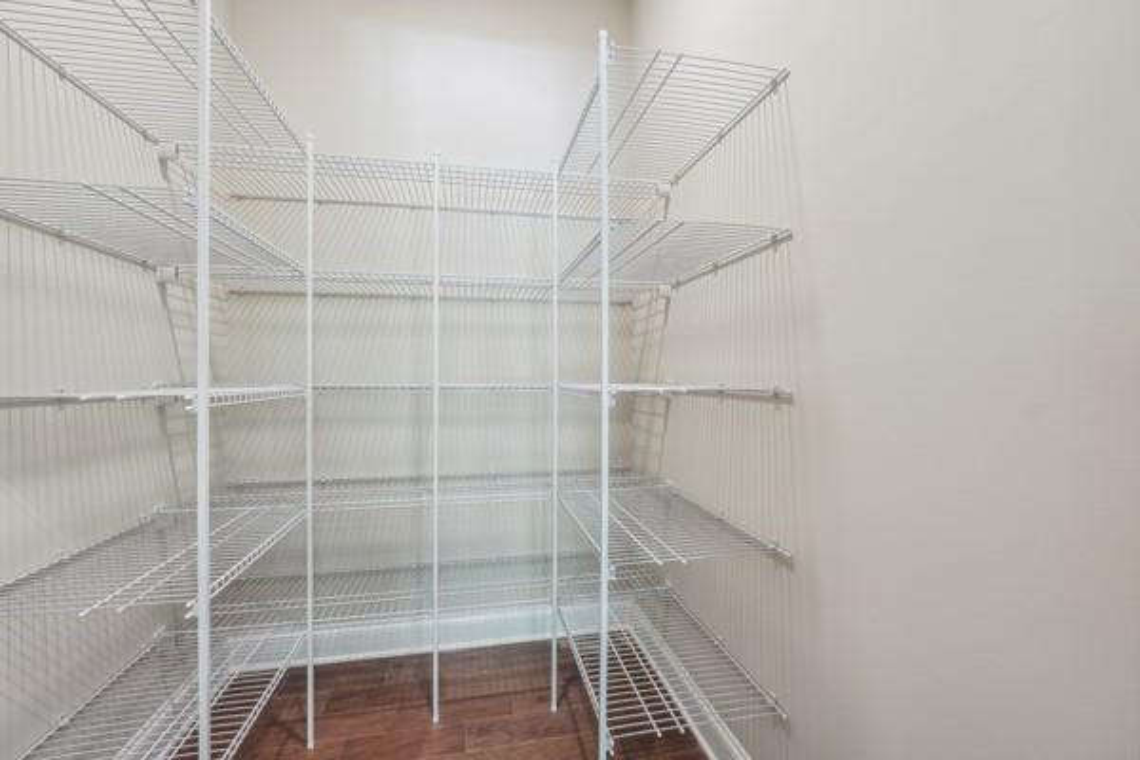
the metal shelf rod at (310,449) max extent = 174 centimetres.
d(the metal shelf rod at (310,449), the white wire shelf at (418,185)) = 95 centimetres.
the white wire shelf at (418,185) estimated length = 164 centimetres.
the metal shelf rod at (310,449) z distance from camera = 169 centimetres.
